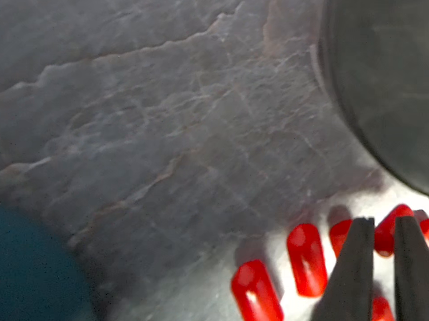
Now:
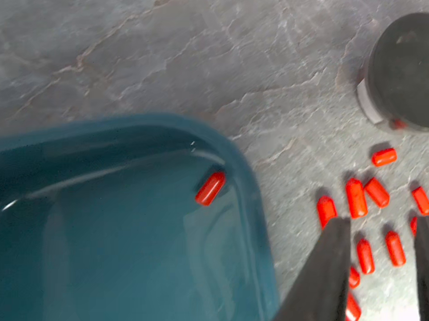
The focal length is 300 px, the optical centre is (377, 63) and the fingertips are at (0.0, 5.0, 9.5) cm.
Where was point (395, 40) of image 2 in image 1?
out of view
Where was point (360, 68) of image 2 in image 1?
[317, 5]
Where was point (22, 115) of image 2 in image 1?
out of view
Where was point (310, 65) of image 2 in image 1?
out of view
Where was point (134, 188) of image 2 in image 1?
out of view
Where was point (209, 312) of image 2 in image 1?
out of view
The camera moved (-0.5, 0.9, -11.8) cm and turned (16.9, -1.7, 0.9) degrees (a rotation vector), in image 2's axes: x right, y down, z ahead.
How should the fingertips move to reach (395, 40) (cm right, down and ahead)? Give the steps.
Same point in image 1: out of view, so can't triangulate
Depth ~ 17.9 cm
Right of the camera = (x - centre x) * depth / focal length = (395 - 377) * 17.9 / 300 = 1.1 cm
Down from the camera = (y - centre y) * depth / focal length = (40 - 63) * 17.9 / 300 = -1.4 cm
Offset = (right, down, depth) - fingertips = (1.1, -1.4, 17.9) - (0.0, 5.0, 9.5) = (1.1, -6.4, 8.4) cm
Is that point where the fingertips would close? no
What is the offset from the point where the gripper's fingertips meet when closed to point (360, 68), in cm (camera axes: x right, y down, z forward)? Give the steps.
Same point in image 1: (317, 5)
Lens distortion: small
Without the rotation = (317, 5) rotated by (-16.9, 1.7, -0.9) degrees = (327, 95)
Parallax in x = 327 - 360 = -33 px
Pixels from centre = 327 - 377 = -50 px
Depth = (focal length * move right - pixels from centre * move ahead) / parallax = (300 * (-0.5) - (-50) * (-11.8)) / (-33) = (-150 - 590) / (-33) = -740 / (-33) = 22.4 cm
Right of the camera = (x - centre x) * depth / focal length = (360 - 377) * 22.4 / 300 = -1.3 cm
Down from the camera = (y - centre y) * depth / focal length = (68 - 63) * 22.4 / 300 = 0.4 cm
Offset = (right, down, depth) - fingertips = (-1.3, 0.4, 22.4) - (0.0, 5.0, 9.5) = (-1.3, -4.6, 12.9) cm
Is that point where the fingertips would close? no
